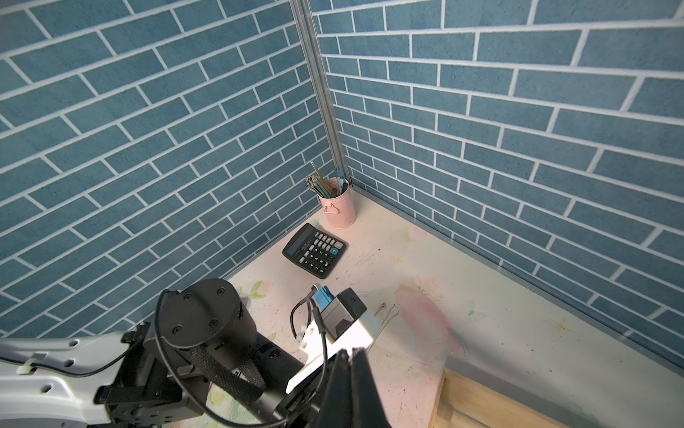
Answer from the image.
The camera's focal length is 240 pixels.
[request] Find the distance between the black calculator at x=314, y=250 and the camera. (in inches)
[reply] It's 26.4 inches away.
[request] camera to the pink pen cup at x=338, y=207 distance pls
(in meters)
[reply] Somewhere near 0.675 meters.
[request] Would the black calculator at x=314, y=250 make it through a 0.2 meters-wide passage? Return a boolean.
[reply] True
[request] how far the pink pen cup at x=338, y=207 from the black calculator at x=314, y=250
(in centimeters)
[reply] Roughly 13.1 centimeters in a straight line.
